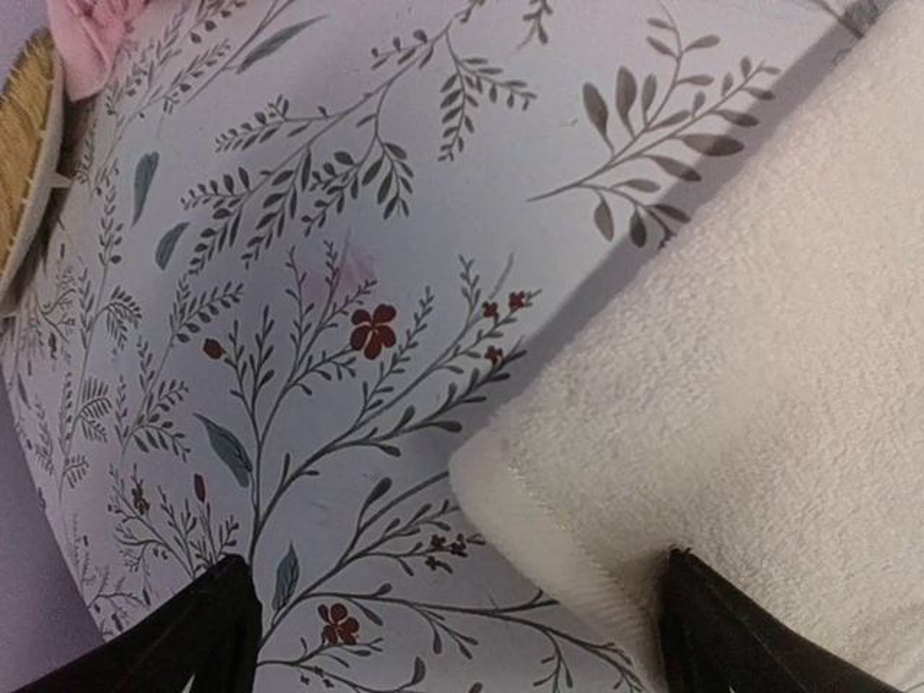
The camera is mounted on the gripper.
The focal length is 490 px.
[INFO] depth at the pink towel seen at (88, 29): 0.171m
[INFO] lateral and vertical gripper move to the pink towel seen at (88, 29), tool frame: Left: 0.193m / up: 0.159m
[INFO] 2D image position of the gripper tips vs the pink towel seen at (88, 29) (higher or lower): Lower
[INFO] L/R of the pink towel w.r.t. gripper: Left
